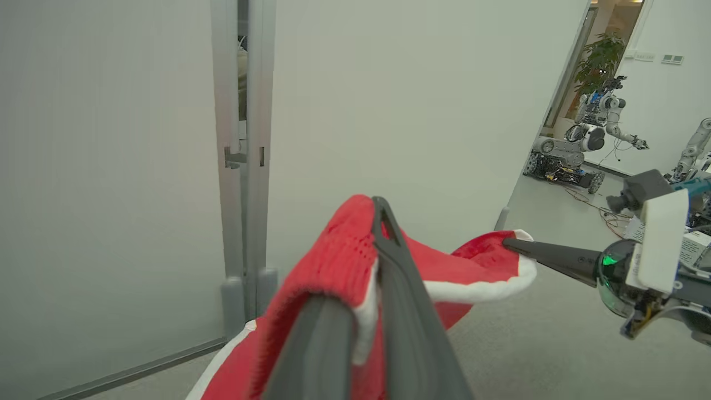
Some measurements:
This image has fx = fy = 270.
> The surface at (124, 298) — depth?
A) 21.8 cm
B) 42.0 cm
B
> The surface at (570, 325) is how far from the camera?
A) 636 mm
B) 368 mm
B
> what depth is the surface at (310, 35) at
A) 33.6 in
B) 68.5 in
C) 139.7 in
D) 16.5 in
D
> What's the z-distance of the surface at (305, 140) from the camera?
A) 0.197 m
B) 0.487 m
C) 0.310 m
B
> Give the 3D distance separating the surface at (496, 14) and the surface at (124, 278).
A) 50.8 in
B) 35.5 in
B
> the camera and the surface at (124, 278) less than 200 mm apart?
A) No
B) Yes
A
